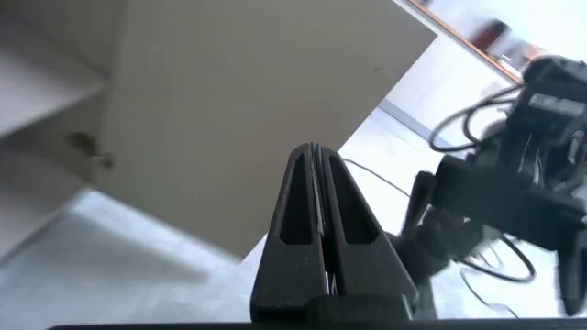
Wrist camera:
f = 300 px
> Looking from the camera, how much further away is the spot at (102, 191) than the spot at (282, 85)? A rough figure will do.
166 mm
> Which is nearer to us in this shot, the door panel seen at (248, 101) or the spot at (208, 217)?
the door panel seen at (248, 101)
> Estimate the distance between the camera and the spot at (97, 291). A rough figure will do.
604 mm
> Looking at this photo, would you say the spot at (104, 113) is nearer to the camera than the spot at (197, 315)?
yes
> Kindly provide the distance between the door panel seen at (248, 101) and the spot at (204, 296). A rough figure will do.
522 mm
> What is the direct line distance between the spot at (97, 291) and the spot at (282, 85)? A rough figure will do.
565 mm
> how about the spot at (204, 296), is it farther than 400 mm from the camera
yes
